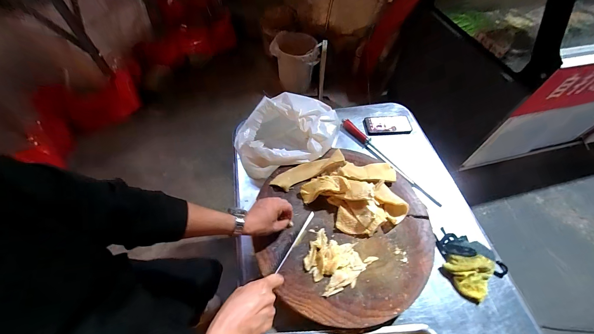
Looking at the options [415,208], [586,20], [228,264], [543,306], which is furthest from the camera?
[586,20]

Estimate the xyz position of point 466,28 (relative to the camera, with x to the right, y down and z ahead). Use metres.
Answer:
(0.960, -0.783, 1.416)

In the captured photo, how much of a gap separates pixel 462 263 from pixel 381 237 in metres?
0.22

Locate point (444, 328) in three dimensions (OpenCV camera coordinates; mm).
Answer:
(347, 380, 589)

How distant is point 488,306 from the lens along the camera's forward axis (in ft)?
2.03

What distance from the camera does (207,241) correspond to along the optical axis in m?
1.09

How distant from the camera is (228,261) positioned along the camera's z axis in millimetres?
1077

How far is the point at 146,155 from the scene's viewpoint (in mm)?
2031

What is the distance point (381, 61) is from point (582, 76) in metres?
1.13

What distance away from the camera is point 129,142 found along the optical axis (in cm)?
206.8

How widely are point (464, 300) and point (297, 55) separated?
5.785 feet

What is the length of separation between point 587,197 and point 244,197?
242.5 cm

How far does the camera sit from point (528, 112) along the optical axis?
1.25 m

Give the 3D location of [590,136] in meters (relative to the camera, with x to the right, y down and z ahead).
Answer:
(2.178, -0.226, 1.857)

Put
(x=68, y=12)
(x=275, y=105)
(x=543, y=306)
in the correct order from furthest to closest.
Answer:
(x=68, y=12)
(x=543, y=306)
(x=275, y=105)

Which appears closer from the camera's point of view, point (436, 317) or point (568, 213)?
point (436, 317)

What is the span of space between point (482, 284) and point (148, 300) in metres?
0.76

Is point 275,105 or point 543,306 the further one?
point 543,306

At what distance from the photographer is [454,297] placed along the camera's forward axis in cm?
63.2

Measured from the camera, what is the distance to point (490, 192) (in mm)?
1709

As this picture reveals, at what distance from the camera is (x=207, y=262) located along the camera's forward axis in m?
0.80

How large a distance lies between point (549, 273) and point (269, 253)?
6.216 ft

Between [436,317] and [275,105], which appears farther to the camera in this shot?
[275,105]
